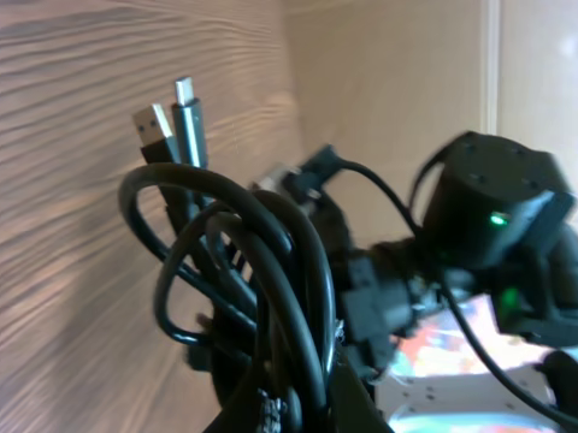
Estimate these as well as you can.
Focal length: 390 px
1. At what distance from the camera does the surface at 9,332 appear?
approx. 21.3 cm
2. What's the z-distance of the surface at 493,81 from the camera?
approx. 81.9 cm
3. How far is the surface at 17,401 to the surface at 365,179?
approx. 84.2 cm
4. How much deeper does the surface at 365,179 sit in the image than the surface at 160,84?
approx. 58.9 cm
5. What is the true 3D distance from the surface at 318,55 to the surface at 493,81?
approx. 38.4 cm
6. Tell me whether the surface at 318,55 is closer to the camera than the surface at 15,123. Reply YES or NO.
NO
